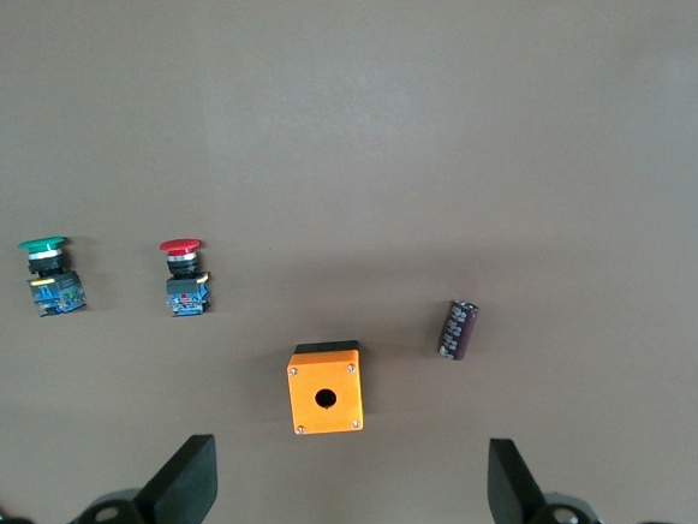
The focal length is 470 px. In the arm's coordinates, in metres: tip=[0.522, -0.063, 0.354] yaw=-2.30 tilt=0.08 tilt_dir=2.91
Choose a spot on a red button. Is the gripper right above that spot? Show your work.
Red button: at (177, 248)
Going straight down, the gripper lands at: (361, 274)
Offset right in the image ≈ -0.186 m
Offset up in the image ≈ 0.037 m
Image right, in the arm's axes = (cos(yaw), sin(yaw)) = (cos(-2.30), sin(-2.30)) = (-0.666, -0.746)
Image up, in the arm's axes = (-sin(yaw), cos(yaw)) = (0.746, -0.666)
Move = offset right * image right + offset up * image up = -0.186 * (-0.666, -0.746) + 0.037 * (0.746, -0.666) = (0.151, 0.114) m
Target = tip + move = (0.522, -0.063) + (0.151, 0.114) = (0.673, 0.051) m
Length of the move = sqrt(0.151^2 + 0.114^2) = 0.189 m
Lined up (within 0.02 m)? 0.189 >= 0.02, so no
